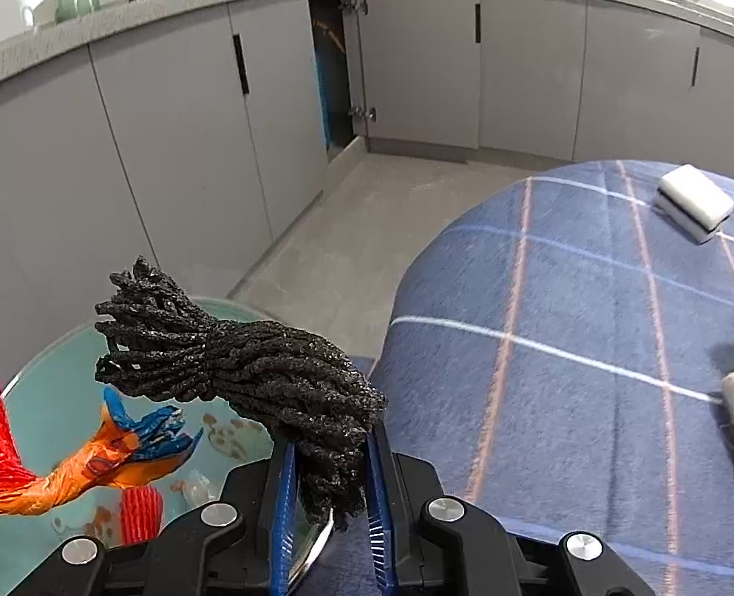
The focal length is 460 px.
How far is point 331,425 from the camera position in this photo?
0.099 meters

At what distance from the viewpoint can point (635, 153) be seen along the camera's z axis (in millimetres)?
1460

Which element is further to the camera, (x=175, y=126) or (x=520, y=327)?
(x=175, y=126)

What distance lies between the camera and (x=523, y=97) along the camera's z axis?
4.936 feet

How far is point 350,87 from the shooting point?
5.549 ft

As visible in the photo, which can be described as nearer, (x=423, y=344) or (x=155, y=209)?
(x=423, y=344)

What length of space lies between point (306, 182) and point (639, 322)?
4.087ft

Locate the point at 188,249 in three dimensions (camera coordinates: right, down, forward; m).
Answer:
(-0.373, -0.104, 0.903)

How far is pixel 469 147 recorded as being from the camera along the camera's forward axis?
170.7 cm

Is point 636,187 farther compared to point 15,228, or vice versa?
point 15,228

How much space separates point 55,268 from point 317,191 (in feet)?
3.197

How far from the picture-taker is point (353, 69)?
163.8 centimetres

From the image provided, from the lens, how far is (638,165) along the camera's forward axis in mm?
365

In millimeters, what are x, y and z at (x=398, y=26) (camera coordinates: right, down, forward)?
(138, -998, 1467)

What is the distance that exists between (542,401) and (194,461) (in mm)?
299

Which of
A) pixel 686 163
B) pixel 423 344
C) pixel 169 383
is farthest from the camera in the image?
pixel 686 163

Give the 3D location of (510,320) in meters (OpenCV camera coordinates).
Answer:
(0.072, 0.011, 0.222)

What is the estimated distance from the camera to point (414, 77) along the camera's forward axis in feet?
5.206

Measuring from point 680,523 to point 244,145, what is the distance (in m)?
1.068

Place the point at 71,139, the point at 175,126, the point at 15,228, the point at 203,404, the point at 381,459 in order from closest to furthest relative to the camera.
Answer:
1. the point at 381,459
2. the point at 203,404
3. the point at 15,228
4. the point at 71,139
5. the point at 175,126

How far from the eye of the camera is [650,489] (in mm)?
149

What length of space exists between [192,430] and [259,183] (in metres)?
0.881

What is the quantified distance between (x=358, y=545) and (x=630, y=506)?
107 millimetres
